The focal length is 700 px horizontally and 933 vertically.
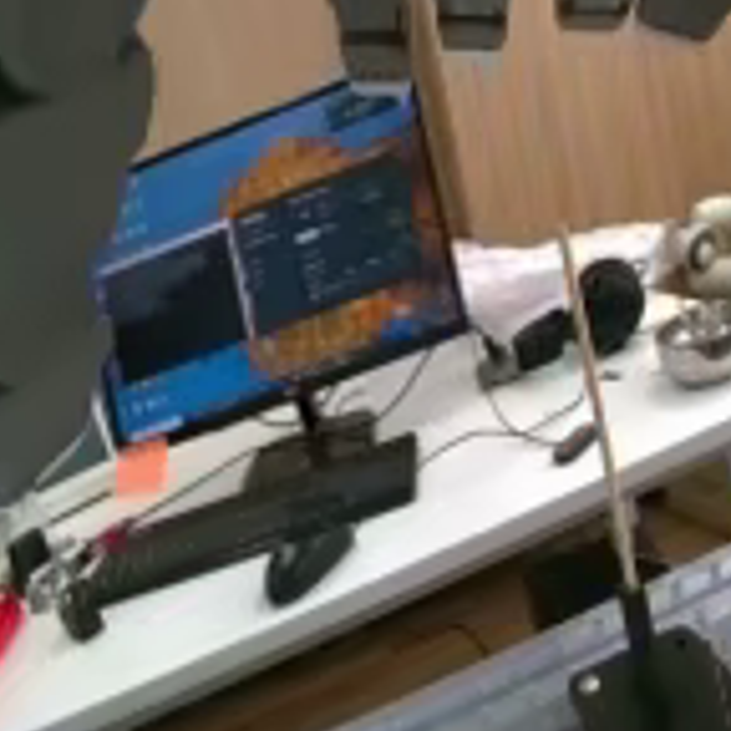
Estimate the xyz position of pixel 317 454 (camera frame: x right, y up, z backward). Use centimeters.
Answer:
(-6.8, -9.5, -101.7)

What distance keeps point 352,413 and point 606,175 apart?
1.818 metres

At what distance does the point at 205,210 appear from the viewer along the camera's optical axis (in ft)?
3.408

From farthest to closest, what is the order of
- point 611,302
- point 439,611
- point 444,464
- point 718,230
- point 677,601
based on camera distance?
point 718,230, point 439,611, point 611,302, point 444,464, point 677,601

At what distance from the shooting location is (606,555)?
3.548 ft

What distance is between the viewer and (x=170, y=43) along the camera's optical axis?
8.440 ft

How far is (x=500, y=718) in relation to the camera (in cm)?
36.6

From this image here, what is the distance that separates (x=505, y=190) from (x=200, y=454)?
63.07 inches

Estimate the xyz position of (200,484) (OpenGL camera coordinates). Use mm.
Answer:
(-259, -140, -1130)

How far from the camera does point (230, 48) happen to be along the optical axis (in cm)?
259.3

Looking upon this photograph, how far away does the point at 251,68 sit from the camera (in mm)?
2610

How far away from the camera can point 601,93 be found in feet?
8.280

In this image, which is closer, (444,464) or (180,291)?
(444,464)

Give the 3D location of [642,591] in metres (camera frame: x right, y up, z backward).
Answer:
(0.129, -0.079, -0.322)

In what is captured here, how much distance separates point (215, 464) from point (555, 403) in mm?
577

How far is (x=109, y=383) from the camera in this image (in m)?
1.059

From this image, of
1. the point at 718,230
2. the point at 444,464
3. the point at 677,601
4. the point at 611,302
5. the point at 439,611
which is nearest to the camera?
the point at 677,601

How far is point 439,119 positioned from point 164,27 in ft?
3.447

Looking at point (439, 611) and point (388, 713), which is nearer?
point (388, 713)

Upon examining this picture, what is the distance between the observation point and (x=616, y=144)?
8.372 feet

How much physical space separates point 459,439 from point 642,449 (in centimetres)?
26.5

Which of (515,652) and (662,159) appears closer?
(515,652)

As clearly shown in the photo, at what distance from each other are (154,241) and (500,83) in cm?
175.9
